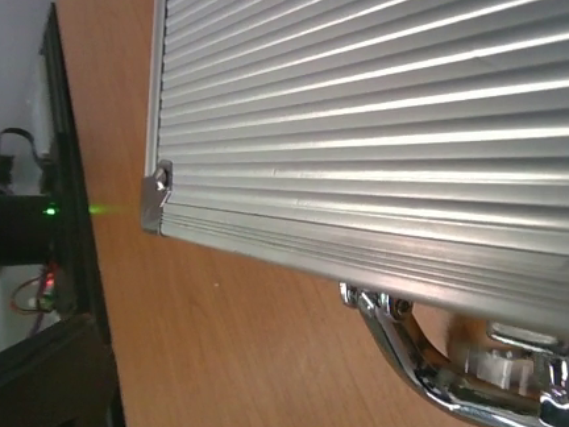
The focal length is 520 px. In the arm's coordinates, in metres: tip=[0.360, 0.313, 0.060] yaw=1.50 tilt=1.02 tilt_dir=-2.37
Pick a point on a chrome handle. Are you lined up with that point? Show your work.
Chrome handle: pixel (506, 413)
Spot straight below the gripper: (487, 323)
Offset right in the picture ~ 0.003 m
Offset up in the picture ~ -0.020 m
Picture right, in the arm's axes = (cos(yaw), sin(yaw)) = (cos(1.50), sin(1.50)) = (0.071, 0.997)
Picture up, in the arm's axes = (-sin(yaw), cos(yaw)) = (-0.997, 0.071)
Move = offset right * picture right + offset up * picture up = 0.003 * (0.071, 0.997) + (-0.020) * (-0.997, 0.071) = (0.020, 0.002) m
Target = tip + move = (0.360, 0.313) + (0.020, 0.002) = (0.380, 0.315) m
Length of the move = sqrt(0.020**2 + 0.002**2) = 0.02010 m
Lined up (within 0.02 m)? 0.02010 >= 0.02, so no
